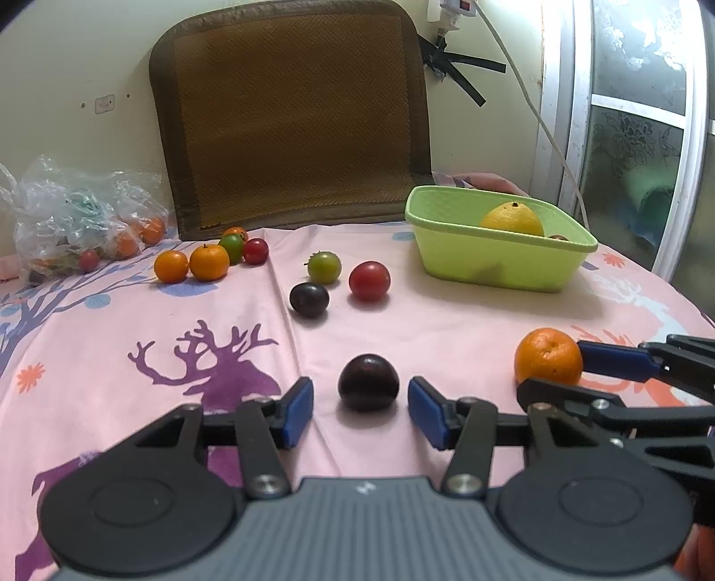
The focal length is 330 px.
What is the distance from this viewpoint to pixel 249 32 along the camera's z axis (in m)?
0.308

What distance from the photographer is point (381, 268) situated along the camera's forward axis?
0.792ft

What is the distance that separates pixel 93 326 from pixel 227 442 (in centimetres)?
21.9

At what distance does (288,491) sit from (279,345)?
145mm

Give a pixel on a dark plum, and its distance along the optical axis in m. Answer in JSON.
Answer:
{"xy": [368, 388], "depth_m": 0.148}

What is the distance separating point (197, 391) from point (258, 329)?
0.063 meters

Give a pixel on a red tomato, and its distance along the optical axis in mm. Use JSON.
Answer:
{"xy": [369, 281], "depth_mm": 237}

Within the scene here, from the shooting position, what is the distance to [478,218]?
0.386 metres

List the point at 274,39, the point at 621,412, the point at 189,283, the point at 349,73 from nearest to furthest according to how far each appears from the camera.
the point at 621,412
the point at 189,283
the point at 274,39
the point at 349,73

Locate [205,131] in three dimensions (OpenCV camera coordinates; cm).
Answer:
(-21.6, -23.5, 36.6)

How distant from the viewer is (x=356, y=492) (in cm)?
5.8

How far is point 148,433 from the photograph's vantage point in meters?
0.070

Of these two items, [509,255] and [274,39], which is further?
[274,39]

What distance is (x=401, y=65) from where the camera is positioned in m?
0.395

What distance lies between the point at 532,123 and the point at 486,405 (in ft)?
2.171

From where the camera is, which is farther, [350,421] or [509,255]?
[509,255]

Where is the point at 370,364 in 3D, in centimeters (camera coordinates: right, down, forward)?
(0.2, 2.7, 15.1)

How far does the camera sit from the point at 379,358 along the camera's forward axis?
0.507 ft

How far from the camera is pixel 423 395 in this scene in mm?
125

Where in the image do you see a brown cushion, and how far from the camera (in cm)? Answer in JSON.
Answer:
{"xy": [294, 111], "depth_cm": 39.0}
